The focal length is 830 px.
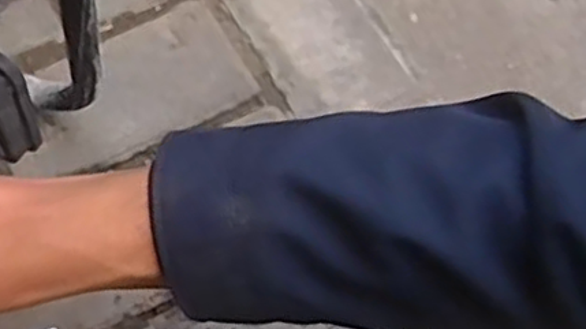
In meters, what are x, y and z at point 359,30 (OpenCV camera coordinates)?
(0.060, -0.125, 0.796)

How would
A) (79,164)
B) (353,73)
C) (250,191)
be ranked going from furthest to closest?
(353,73)
(79,164)
(250,191)

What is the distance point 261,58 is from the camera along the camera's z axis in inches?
30.54

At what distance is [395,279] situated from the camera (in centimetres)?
31.5

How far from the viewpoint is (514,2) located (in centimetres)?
107.1

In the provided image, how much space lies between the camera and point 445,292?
1.029 feet

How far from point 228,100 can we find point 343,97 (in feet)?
0.345

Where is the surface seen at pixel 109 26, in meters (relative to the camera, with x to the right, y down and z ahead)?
(-0.171, -0.129, 0.761)

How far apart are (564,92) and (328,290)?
2.492 feet

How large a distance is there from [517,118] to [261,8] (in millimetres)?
508

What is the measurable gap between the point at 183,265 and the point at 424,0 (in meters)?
0.786

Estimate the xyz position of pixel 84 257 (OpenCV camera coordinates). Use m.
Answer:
(-0.085, 0.038, 0.329)

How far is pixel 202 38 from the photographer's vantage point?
77.0 cm

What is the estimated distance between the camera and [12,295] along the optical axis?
33.2cm

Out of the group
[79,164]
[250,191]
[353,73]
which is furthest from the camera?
[353,73]

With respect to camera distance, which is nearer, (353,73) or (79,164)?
(79,164)

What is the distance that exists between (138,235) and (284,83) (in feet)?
1.484

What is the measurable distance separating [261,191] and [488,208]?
0.080 m

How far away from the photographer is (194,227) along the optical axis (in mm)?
321

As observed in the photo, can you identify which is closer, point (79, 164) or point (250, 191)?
point (250, 191)

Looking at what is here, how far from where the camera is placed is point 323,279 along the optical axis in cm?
32.2

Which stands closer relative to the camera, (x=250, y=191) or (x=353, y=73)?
(x=250, y=191)

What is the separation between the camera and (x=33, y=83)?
680 millimetres
